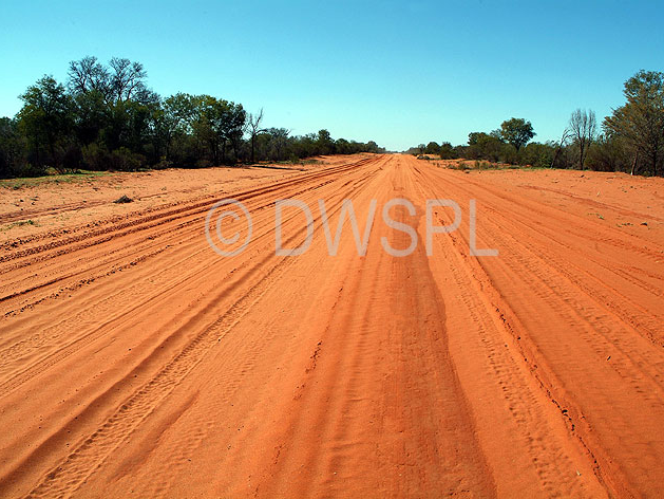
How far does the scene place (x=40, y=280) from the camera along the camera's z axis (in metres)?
6.27

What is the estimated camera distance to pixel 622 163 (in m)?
30.6

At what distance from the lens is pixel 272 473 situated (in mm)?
2725

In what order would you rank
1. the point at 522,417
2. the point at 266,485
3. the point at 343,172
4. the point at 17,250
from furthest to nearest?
the point at 343,172
the point at 17,250
the point at 522,417
the point at 266,485

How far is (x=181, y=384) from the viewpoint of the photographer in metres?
3.75

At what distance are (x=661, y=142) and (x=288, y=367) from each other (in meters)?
31.2

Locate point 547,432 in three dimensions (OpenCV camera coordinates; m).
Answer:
(1.78, 1.51, 3.02)

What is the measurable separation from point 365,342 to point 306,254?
3714 mm

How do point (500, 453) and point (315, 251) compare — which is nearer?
point (500, 453)

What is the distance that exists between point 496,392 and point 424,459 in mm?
1154

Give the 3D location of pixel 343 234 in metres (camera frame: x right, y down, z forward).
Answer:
(0.31, -0.39, 9.53)

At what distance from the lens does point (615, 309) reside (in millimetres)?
5137

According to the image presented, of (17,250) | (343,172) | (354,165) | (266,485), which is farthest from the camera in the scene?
(354,165)

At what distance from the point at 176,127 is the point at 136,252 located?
34.5 m

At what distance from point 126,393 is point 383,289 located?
12.2 feet

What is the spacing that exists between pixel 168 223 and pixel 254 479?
9.00 meters

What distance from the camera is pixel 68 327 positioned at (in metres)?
4.83

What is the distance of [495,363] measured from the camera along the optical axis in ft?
13.1

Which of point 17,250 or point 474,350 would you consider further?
point 17,250

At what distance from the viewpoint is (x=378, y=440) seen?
3.00 meters

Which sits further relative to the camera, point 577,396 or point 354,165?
point 354,165

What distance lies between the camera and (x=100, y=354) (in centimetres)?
426

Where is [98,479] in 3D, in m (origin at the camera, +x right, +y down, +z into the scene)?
(-1.67, 1.65, 2.75)
